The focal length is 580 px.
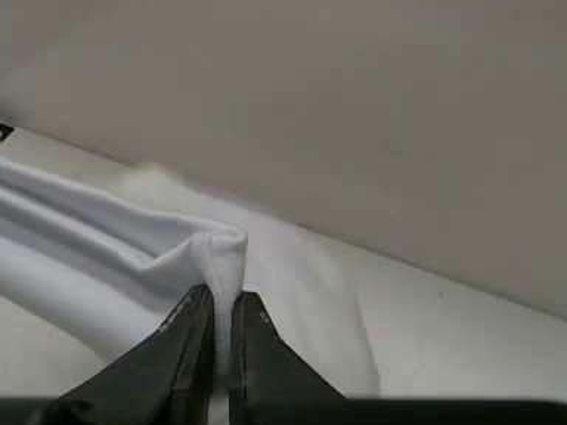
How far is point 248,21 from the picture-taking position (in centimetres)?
49.7

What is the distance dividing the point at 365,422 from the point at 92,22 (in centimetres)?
62.6

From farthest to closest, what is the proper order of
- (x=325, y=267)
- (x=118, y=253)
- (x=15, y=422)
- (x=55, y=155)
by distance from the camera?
(x=55, y=155)
(x=325, y=267)
(x=118, y=253)
(x=15, y=422)

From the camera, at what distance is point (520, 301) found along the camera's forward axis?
64.1cm

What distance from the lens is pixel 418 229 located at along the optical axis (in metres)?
0.619

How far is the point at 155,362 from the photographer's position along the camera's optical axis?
0.092 meters

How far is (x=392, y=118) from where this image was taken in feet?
1.684

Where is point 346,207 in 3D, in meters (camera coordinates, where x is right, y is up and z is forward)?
(0.068, 0.005, 0.644)

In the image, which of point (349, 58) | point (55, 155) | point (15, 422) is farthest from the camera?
point (55, 155)

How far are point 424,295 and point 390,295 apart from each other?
39 mm

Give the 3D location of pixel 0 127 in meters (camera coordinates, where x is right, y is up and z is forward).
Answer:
(-0.438, 0.132, 0.875)

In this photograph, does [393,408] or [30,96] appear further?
[30,96]

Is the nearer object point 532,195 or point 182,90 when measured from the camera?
point 532,195

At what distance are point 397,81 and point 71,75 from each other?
407 mm

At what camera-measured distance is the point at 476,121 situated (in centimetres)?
47.7

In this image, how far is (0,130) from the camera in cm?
86.6

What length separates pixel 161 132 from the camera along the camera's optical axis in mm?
691

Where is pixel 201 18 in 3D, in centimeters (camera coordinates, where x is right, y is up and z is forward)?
(-7.3, 17.2, 51.9)

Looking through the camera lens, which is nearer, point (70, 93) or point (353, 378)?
point (353, 378)

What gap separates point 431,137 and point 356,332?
0.246m

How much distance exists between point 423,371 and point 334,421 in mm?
627

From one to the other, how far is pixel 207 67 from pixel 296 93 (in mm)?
94

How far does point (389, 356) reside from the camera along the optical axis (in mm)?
633
